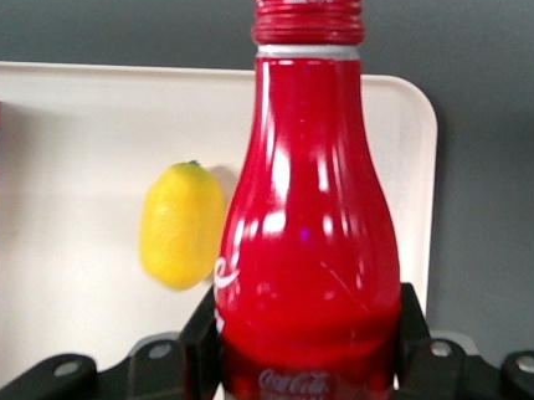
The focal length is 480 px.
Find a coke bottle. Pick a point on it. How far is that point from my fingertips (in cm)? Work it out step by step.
Where the fingertips would meet: pixel (306, 306), depth ≈ 15.5 cm
Coke bottle: pixel (306, 229), depth ≈ 10.7 cm
Ahead = object depth − fingertip depth = 10.7 − 15.5 = -4.8 cm
Right of the fingertips ≈ 0.3 cm
Down from the fingertips ≈ -3.4 cm
Straight-line distance = √(ahead² + right² + down²) = √((-4.8)² + 0.3² + (-3.4)²) = 5.9 cm
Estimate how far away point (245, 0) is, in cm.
33.8
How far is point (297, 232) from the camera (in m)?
0.107
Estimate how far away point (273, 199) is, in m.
0.109
